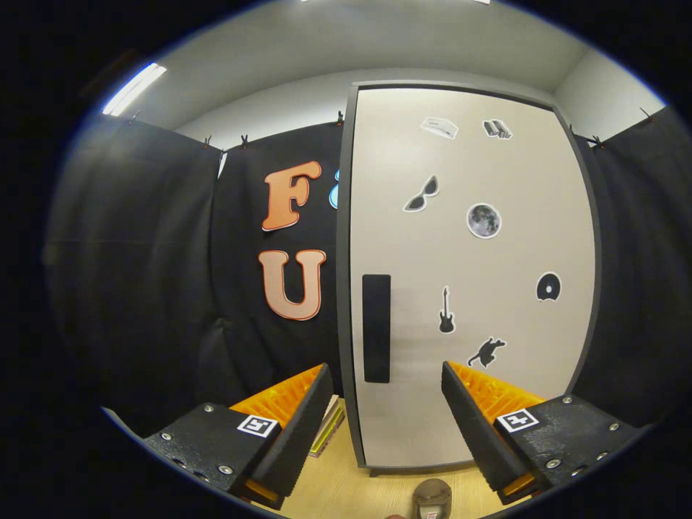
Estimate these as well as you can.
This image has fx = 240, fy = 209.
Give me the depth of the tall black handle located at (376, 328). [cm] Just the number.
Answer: 23.6
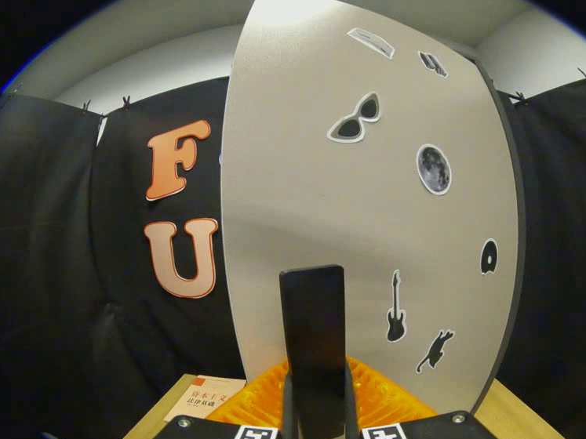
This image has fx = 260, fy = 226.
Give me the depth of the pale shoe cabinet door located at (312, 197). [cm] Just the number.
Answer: 15.3
